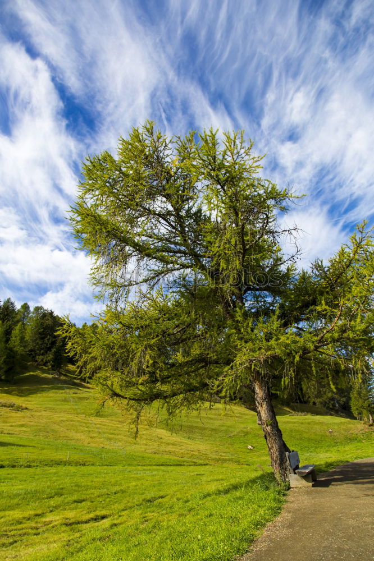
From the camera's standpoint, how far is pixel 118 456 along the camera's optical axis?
22938mm

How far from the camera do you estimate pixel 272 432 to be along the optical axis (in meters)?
8.70

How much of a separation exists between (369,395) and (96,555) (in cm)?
4778

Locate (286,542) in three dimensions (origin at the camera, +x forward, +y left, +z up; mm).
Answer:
(4773, -1554, -4085)

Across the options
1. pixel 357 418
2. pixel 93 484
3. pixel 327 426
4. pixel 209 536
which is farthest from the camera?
pixel 357 418

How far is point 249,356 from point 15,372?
218 feet

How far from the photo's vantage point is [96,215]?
347 inches

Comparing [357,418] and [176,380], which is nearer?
[176,380]

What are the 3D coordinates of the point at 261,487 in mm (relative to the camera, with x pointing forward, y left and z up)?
(8359, -2032, -5667)

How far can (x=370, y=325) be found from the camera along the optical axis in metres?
6.88

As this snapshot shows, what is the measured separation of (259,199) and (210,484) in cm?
1192

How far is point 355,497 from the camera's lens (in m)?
7.05

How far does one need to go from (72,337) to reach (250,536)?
7005mm

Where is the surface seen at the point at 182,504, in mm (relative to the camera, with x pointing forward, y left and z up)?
(9578, 132, -7020)

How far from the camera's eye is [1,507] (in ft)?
34.9

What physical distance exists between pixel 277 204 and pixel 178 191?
3.25m

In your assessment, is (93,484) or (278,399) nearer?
(278,399)

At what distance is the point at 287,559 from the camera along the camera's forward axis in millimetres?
4207

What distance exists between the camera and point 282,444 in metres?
8.77

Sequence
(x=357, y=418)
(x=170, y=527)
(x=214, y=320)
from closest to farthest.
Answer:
(x=170, y=527)
(x=214, y=320)
(x=357, y=418)

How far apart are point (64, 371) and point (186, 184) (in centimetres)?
7407

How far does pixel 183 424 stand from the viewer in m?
38.2

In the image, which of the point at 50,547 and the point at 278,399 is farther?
the point at 278,399
